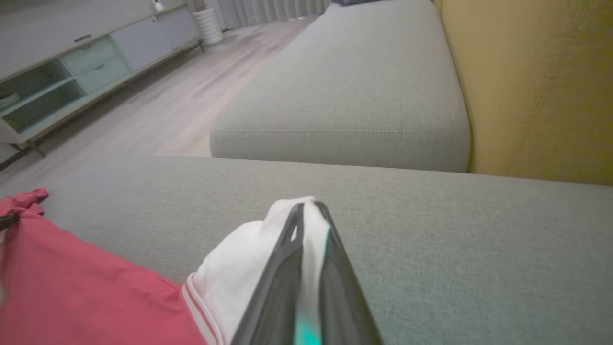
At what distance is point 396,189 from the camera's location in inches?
10.24

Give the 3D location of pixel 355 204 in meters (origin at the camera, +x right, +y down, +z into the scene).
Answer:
(0.052, 0.013, 0.252)

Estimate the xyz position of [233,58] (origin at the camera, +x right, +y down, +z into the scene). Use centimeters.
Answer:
(-72.0, -130.6, 228.9)

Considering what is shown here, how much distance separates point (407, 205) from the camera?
0.785ft

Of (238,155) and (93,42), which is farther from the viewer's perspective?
(93,42)

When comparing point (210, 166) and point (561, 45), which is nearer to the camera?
point (561, 45)

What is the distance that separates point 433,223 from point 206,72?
96.54 inches

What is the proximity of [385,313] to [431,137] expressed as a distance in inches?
13.12

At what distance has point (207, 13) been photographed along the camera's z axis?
8.960ft

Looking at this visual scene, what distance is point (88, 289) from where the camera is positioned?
0.616 ft

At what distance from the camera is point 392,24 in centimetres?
76.7

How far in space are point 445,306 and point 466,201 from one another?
0.380ft

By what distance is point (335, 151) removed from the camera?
45.0cm

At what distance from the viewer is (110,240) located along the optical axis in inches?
11.07

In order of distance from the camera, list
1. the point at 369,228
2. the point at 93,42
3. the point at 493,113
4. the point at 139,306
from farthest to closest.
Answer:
the point at 93,42 → the point at 493,113 → the point at 369,228 → the point at 139,306

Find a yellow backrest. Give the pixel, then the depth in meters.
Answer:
(536, 86), 0.269 meters

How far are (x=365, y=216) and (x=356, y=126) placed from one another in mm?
245

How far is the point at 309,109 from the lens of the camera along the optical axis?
1.570ft
